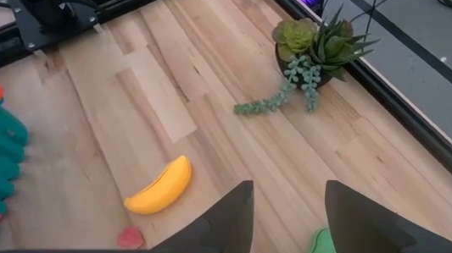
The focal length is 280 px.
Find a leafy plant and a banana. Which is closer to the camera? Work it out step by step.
Leafy plant: pixel (292, 34), depth ≈ 38.2 cm
Banana: pixel (153, 199), depth ≈ 33.5 cm
Comparison: 33.5 < 38.2
Closer: banana
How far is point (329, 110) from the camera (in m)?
0.42
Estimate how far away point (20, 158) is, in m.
0.39
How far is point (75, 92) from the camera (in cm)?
44.8
